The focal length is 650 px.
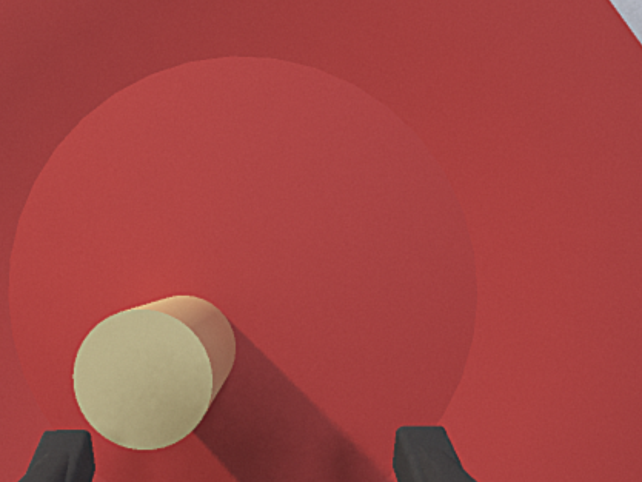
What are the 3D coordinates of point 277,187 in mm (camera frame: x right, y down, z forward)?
(-14, -17, 205)

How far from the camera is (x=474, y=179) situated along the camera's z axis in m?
0.205

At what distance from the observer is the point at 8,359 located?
19.9 centimetres

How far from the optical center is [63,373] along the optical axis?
20.1 cm

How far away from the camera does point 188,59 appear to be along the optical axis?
20.5cm

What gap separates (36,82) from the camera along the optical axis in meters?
0.198

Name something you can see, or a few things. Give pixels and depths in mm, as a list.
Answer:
- cylinder [153, 370]: 147 mm
- plate [299, 187]: 205 mm

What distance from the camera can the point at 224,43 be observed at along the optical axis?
0.204 m

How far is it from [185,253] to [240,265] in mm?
18

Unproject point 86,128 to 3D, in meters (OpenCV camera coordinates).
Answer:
(-0.075, -0.036, 0.203)

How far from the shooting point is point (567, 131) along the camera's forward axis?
197 millimetres

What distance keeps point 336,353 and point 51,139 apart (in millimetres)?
114

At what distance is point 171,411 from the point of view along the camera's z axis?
14.6cm
